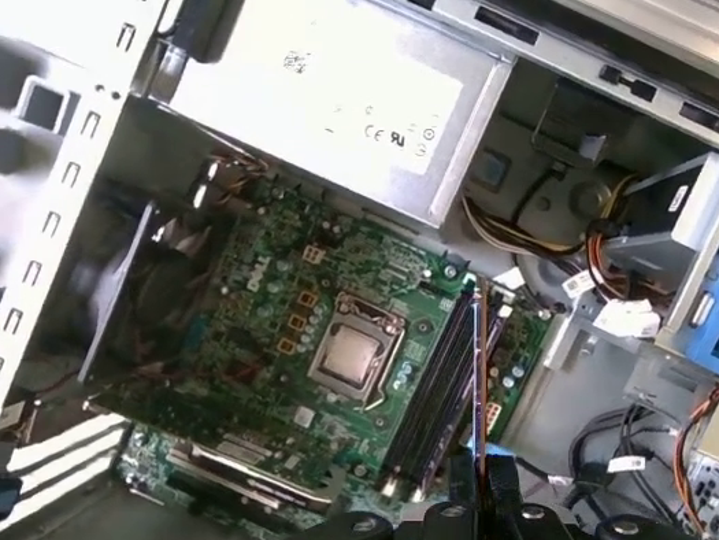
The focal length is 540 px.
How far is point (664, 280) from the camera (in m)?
0.348
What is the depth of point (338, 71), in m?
0.230
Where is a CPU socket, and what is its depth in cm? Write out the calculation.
Position in the image: (356, 351)
Endpoints: (342, 393), (376, 307)
Span in the image = sqrt((376 - 342)**2 + (393 - 307)**2) = 92 px
True span ~ 6.6 cm
Distance = focal length * true span / span in the image = 540 * 6.6 / 92 = 38.7 cm
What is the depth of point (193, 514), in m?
0.394
